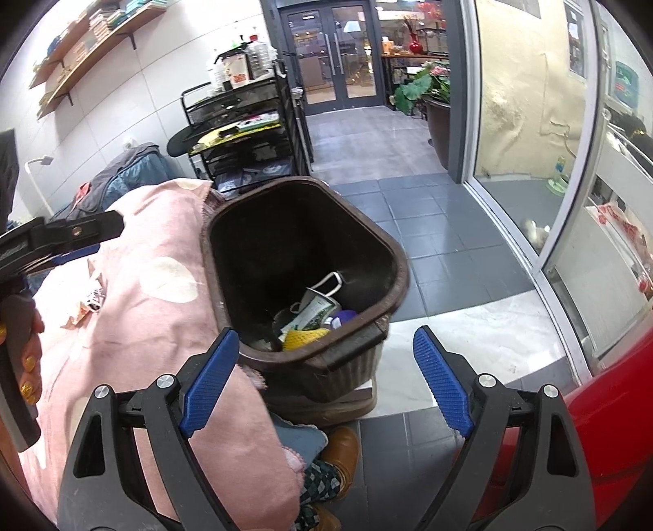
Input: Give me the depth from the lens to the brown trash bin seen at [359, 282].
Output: 41.4 centimeters.
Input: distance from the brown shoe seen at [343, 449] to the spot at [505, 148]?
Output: 176.9 centimeters.
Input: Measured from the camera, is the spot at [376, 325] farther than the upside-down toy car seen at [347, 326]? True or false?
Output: Upside-down toy car not found.
